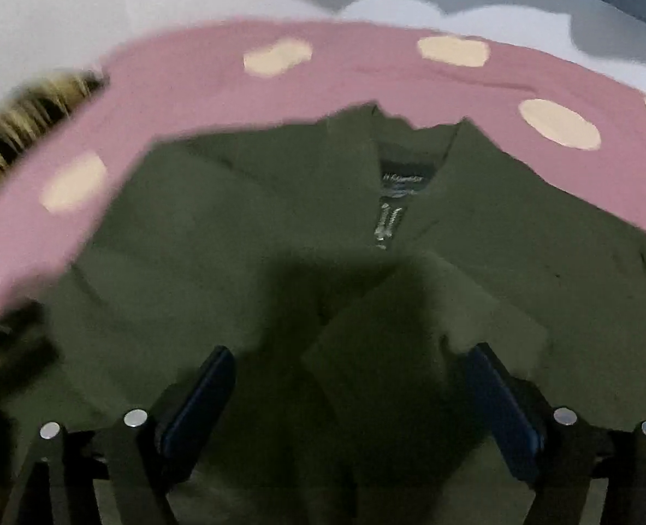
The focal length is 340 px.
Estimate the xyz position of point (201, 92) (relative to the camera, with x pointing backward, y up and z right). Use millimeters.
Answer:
(-449, 262, -193)

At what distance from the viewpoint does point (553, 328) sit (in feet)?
0.578

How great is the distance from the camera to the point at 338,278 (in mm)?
225

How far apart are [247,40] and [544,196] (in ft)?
2.018

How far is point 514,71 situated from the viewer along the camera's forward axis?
373mm

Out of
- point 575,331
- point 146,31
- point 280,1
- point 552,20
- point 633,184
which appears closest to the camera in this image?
point 575,331

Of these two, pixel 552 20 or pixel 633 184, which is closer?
pixel 633 184

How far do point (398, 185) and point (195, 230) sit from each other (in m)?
0.174

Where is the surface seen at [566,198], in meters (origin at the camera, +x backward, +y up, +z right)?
(-0.233, 0.057, 0.211)

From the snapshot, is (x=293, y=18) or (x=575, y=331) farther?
(x=293, y=18)

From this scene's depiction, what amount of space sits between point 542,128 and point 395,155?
7.83 inches

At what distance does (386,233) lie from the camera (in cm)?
24.4

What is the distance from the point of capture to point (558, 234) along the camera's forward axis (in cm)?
21.6

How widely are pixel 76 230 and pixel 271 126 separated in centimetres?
26.0

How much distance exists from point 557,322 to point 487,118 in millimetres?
259

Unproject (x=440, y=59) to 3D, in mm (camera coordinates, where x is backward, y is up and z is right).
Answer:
(-412, 304, 170)

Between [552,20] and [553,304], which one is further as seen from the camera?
[552,20]

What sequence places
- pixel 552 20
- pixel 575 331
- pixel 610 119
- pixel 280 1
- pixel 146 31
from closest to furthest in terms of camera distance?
pixel 575 331, pixel 610 119, pixel 552 20, pixel 280 1, pixel 146 31

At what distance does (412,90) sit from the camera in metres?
0.371

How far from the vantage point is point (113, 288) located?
0.231 m

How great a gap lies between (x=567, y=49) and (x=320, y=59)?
52.5cm

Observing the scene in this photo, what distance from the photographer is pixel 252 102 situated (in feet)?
1.318

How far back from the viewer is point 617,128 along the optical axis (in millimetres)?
294
